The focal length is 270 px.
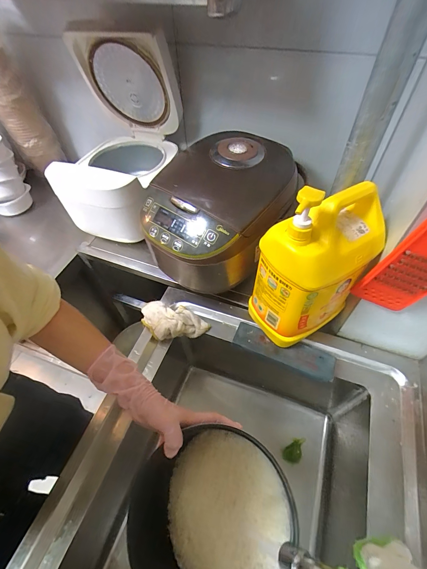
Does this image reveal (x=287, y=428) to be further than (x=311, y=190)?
Yes

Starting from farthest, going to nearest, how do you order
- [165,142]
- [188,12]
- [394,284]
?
[165,142]
[188,12]
[394,284]

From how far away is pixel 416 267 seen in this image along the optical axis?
390 millimetres

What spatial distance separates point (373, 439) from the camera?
1.656 feet

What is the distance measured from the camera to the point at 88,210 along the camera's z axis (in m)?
0.663

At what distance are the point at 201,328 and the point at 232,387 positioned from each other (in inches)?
10.58

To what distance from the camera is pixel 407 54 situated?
0.338 m

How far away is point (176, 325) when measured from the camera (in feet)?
1.889

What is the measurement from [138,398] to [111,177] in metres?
0.479

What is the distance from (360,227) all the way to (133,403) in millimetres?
432

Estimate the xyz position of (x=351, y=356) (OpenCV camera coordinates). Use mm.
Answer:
(289, 150, 574)

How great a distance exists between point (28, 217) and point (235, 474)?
3.275 ft

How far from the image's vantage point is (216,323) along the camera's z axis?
0.622 m

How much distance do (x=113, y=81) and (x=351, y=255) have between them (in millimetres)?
737

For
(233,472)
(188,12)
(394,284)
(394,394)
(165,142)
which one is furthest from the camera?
(165,142)

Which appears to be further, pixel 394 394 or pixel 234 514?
pixel 394 394

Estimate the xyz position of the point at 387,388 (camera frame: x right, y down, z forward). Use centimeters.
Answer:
(34.0, 20.4, 53.6)

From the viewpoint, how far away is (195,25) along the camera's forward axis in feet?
2.121

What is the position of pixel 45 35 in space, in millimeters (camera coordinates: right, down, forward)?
(-497, -733, 809)

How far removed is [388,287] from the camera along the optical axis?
0.444 metres

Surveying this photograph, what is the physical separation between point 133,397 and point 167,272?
27.1cm

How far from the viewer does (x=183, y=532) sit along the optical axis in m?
0.375
